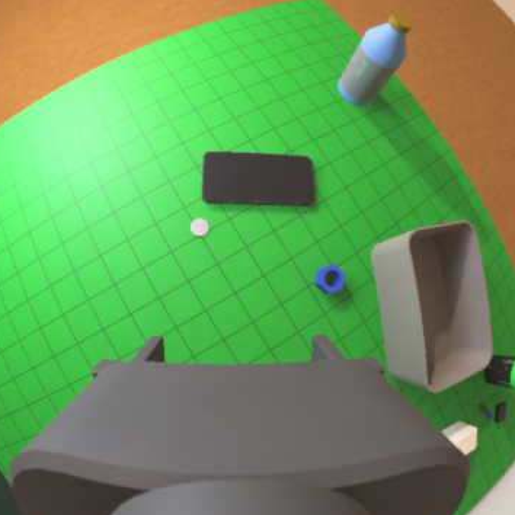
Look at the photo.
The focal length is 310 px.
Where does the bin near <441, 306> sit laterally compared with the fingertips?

Around 0.300 m right.

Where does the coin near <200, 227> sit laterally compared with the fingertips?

Around 0.046 m left.

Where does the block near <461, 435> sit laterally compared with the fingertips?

Around 0.328 m right.

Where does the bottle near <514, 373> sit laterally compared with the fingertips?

Around 0.398 m right.

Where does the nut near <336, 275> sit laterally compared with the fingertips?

Around 0.124 m right.

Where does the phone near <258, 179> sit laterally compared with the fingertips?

Around 0.026 m right.

